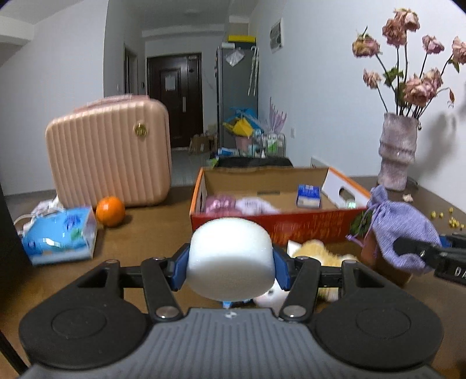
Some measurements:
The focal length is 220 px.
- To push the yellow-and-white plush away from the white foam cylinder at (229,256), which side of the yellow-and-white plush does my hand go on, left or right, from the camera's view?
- Left.
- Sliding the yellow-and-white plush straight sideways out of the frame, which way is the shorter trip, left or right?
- Right.
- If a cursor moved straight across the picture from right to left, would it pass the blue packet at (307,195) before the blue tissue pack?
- Yes.
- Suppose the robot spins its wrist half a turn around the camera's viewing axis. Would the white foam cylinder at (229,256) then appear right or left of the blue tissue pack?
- Left.
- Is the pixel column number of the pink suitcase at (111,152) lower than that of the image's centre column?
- Yes.
